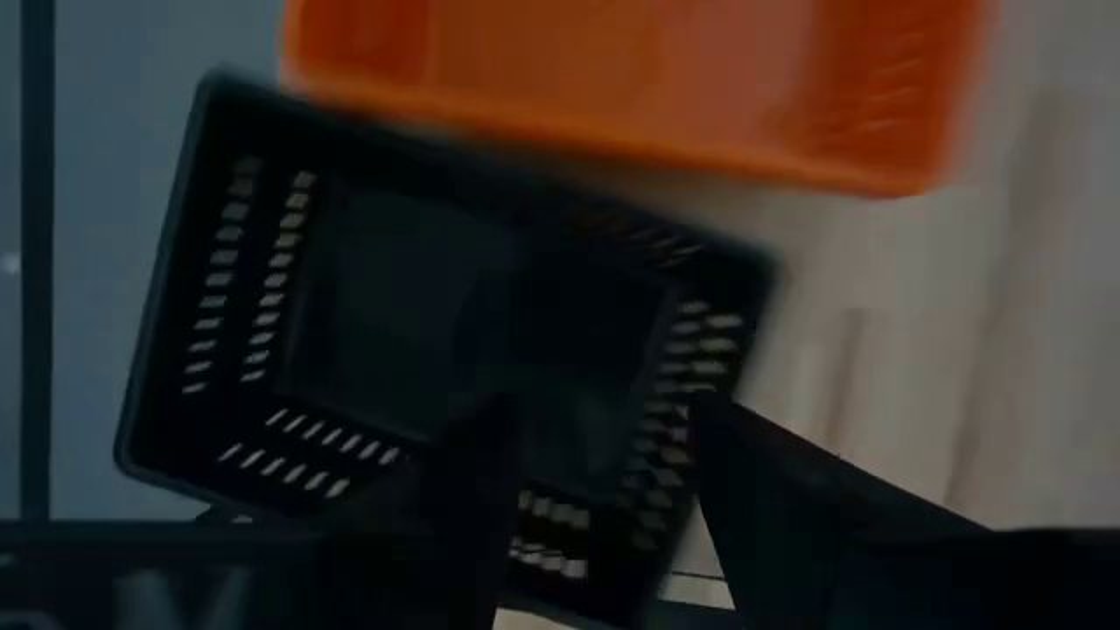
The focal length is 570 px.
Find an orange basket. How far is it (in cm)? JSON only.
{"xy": [795, 90], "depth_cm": 17.6}
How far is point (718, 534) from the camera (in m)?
0.092
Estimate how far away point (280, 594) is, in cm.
3.4
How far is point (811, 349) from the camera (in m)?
0.348
